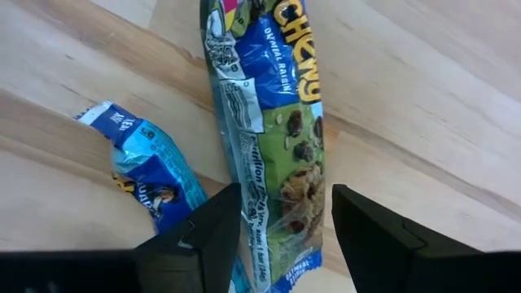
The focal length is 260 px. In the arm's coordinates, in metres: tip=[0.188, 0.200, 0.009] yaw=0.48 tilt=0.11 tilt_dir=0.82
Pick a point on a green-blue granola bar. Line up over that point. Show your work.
Green-blue granola bar: pixel (273, 146)
Where the gripper would land: (287, 195)
Error right in the picture ≈ -0.008 m
Error up in the picture ≈ 0.027 m
Picture right, in the arm's axes = (cos(yaw), sin(yaw)) = (cos(0.48), sin(0.48)) = (0.887, 0.462)
Picture up, in the arm's axes = (-sin(yaw), cos(yaw)) = (-0.462, 0.887)
Move = error right × picture right + error up × picture up = -0.008 × (0.887, 0.462) + 0.027 × (-0.462, 0.887) = (-0.020, 0.020) m
New position = tip + move = (0.188, 0.200) + (-0.020, 0.020) = (0.168, 0.220) m
Length of the move = √((-0.020)² + 0.020²) = 0.028 m
Lined up to begin with (within 0.02 m)? 0.028 ≥ 0.02, so no
